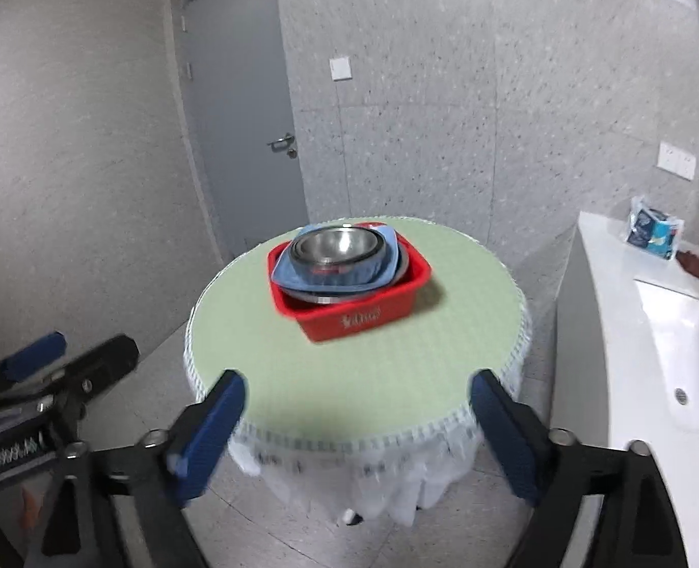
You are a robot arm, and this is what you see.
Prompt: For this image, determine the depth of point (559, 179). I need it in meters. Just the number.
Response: 0.808

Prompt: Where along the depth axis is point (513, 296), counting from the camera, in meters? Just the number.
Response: 0.461

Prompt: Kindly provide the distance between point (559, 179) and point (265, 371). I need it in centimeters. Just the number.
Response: 99.2

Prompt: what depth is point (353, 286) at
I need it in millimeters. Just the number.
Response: 407

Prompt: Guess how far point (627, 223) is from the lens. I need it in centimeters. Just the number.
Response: 70.9

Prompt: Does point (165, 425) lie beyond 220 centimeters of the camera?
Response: no

